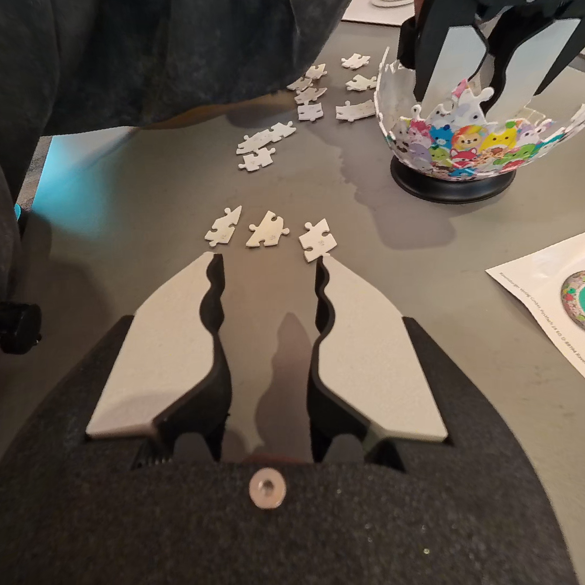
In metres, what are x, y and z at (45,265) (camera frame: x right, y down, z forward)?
(-0.235, -0.026, 0.264)

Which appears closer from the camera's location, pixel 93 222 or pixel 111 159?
pixel 93 222

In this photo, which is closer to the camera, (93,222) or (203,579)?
(203,579)

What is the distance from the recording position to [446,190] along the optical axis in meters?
0.232

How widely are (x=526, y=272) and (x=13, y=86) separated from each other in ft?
1.243

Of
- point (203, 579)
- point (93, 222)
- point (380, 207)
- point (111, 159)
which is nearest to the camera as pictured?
point (203, 579)

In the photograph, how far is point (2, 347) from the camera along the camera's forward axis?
6.76 inches

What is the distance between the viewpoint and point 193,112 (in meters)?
0.376

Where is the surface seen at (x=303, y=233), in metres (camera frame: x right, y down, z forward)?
(0.008, -0.049, 0.241)

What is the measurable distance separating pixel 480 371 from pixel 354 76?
1.151 feet

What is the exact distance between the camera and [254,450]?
0.164m

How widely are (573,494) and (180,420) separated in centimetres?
17.4

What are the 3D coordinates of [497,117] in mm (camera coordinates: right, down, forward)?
(140, -122, 213)

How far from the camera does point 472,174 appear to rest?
20.0cm

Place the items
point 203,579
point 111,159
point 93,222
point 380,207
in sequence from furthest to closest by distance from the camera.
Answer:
point 111,159 > point 93,222 > point 380,207 > point 203,579

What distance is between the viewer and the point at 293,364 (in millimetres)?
186

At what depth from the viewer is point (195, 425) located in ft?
0.224

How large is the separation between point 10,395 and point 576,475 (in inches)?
13.02

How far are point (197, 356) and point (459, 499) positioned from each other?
6.1 centimetres

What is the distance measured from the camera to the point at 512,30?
18.3cm

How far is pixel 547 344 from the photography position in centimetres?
17.4

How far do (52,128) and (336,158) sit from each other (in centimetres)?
30.2
